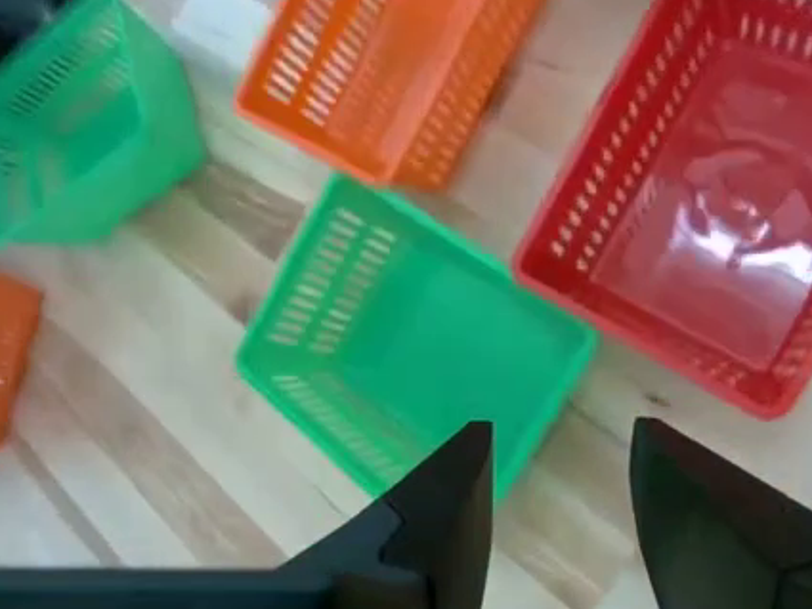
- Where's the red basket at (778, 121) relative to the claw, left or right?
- right
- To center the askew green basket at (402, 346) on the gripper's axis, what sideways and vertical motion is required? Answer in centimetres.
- 6.5 centimetres left / 6.8 centimetres down
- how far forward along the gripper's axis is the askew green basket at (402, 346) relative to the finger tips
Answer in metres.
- 0.224 metres
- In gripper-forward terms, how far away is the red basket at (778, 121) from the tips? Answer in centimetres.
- 19.9 centimetres
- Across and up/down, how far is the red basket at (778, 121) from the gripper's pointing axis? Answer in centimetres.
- 11.5 centimetres right / 5.1 centimetres up
